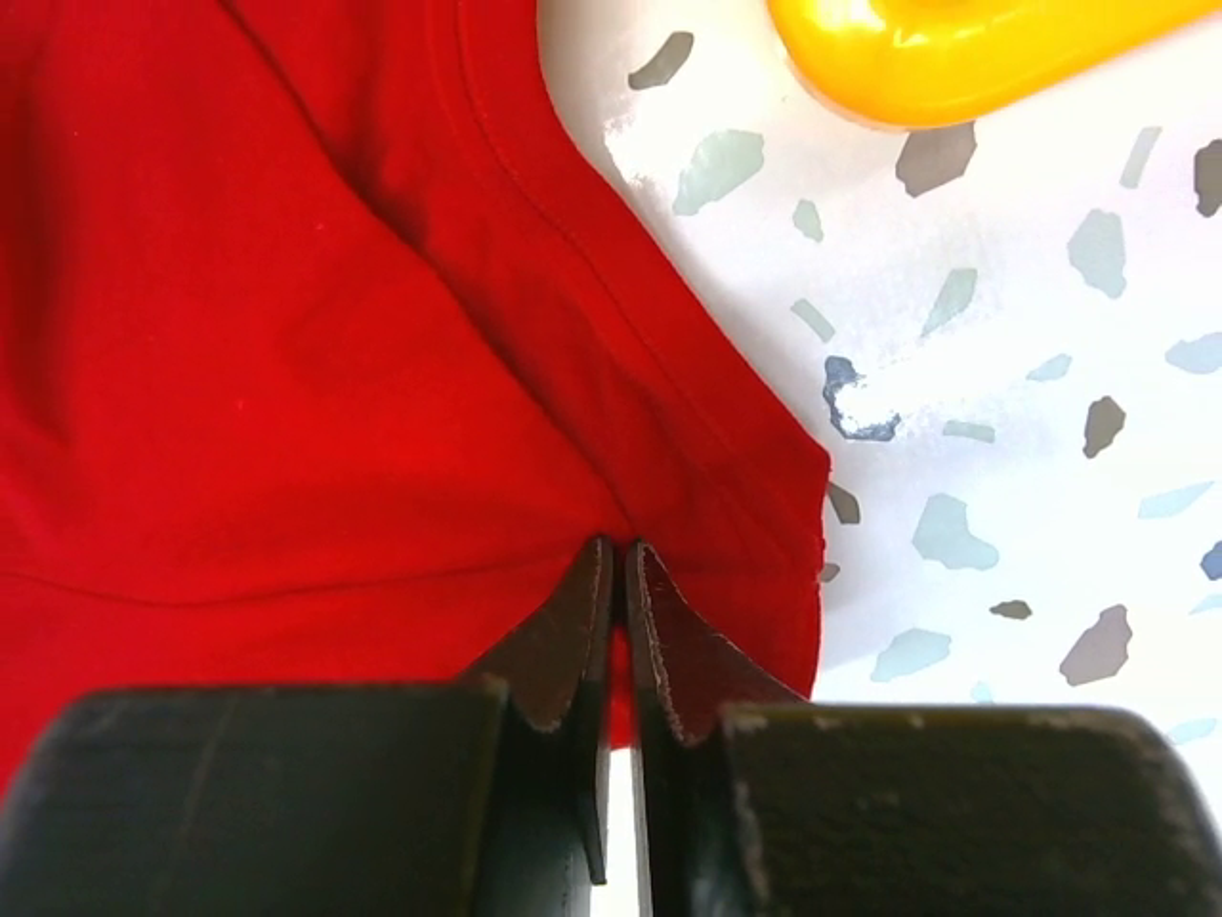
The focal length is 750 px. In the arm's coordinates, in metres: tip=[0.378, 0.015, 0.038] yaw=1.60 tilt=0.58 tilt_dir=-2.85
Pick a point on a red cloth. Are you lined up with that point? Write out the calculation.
Red cloth: at (346, 354)
Going straight down, the gripper lands at: (634, 526)
Gap right in the image ≈ -0.063 m
Gap up in the image ≈ 0.037 m
Image right, in the arm's axes = (cos(yaw), sin(yaw)) = (cos(1.60), sin(1.60)) = (-0.029, 1.000)
Image up, in the arm's axes = (-sin(yaw), cos(yaw)) = (-1.000, -0.029)
Move = gap right · image right + gap up · image up = -0.063 · (-0.029, 1.000) + 0.037 · (-1.000, -0.029) = (-0.035, -0.064) m
New position = tip + move = (0.378, 0.015) + (-0.035, -0.064) = (0.343, -0.049) m
Length of the move = √((-0.035)² + (-0.064)²) = 0.073 m
Lined up (within 0.02 m)? 0.073 ≥ 0.02, so no
